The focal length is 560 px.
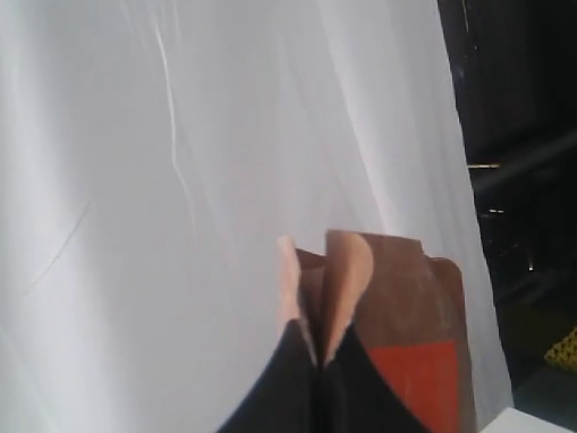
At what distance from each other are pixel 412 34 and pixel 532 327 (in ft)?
6.624

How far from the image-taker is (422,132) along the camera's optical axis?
80.8 centimetres

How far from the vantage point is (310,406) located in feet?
0.278

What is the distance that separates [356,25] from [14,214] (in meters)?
0.466

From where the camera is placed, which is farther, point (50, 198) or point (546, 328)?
point (546, 328)

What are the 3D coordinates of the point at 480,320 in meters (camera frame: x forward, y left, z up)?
(0.911, -0.315, -0.170)

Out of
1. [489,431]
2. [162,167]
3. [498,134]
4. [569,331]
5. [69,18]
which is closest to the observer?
[69,18]

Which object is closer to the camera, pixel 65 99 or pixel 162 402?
pixel 65 99

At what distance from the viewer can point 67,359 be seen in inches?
22.85

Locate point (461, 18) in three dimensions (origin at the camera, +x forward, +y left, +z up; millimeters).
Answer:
(1881, -590, 673)

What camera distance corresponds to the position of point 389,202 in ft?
2.574

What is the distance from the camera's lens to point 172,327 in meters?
0.634

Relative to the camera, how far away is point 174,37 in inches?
23.42

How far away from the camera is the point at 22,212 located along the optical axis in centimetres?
54.1

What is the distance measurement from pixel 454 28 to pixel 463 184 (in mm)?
1195

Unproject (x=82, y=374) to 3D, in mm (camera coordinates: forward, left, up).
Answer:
(589, 211, -162)

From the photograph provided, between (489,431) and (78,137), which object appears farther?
(489,431)

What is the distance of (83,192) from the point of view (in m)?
0.566

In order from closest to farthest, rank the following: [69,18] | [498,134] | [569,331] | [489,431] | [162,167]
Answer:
[69,18] → [162,167] → [489,431] → [498,134] → [569,331]

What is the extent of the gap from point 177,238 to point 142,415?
0.196 m

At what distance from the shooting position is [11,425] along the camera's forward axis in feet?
1.853

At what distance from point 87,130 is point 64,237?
10.8 cm

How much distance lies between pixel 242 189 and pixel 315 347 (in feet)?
1.864
